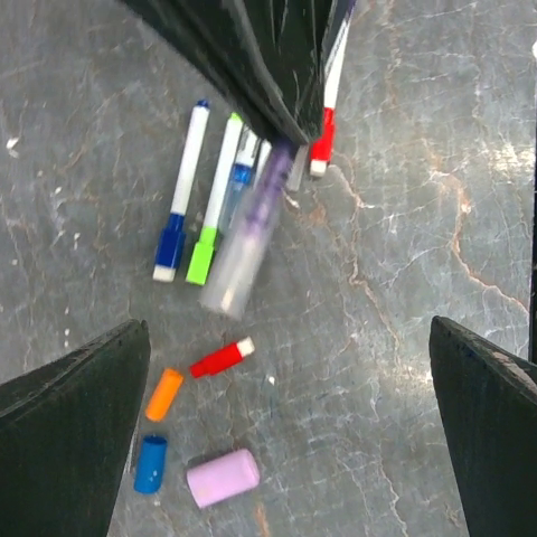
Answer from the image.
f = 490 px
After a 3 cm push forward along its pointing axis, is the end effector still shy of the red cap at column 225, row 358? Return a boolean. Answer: True
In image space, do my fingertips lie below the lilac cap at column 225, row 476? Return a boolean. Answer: False
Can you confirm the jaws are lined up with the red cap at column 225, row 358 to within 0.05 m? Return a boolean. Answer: False
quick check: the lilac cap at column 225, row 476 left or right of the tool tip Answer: left
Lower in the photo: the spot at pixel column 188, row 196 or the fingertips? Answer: The fingertips
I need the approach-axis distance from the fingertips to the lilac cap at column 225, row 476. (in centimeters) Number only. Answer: 0.7
